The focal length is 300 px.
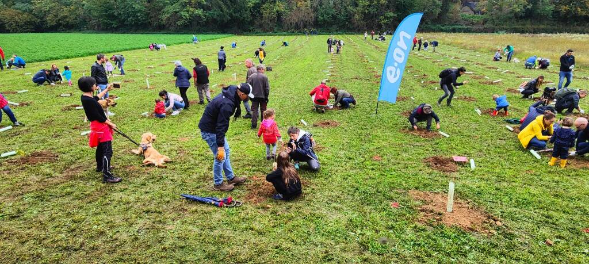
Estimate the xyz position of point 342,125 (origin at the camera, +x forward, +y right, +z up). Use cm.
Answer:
(1163, 186, 27)

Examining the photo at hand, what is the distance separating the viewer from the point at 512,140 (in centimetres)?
992

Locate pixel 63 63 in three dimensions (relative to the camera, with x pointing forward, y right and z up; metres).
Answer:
(27.09, -20.81, 6.17)

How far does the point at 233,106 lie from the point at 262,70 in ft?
15.8

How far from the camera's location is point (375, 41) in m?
52.6

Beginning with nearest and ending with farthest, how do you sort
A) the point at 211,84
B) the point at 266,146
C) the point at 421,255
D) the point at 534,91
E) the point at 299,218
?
the point at 421,255, the point at 299,218, the point at 266,146, the point at 534,91, the point at 211,84

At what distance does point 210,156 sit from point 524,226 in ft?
24.9

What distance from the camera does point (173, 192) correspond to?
6.92 m

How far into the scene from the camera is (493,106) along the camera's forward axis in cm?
1358

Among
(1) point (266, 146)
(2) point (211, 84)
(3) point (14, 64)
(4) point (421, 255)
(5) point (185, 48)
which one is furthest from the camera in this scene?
(5) point (185, 48)

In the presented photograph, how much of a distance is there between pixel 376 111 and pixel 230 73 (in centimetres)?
1328

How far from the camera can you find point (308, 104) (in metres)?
14.2

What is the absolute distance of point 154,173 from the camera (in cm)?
781

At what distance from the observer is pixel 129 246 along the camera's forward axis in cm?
519

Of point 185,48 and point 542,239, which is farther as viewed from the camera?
point 185,48

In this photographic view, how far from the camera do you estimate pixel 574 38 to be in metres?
50.6

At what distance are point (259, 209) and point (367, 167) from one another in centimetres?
337

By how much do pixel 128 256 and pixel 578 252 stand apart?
296 inches

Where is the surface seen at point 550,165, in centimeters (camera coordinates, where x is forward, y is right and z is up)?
(804, 685, -89)

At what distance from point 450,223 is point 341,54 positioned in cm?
2921

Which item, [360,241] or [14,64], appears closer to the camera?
[360,241]

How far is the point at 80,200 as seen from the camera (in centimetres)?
652

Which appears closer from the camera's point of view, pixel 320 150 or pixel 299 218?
pixel 299 218
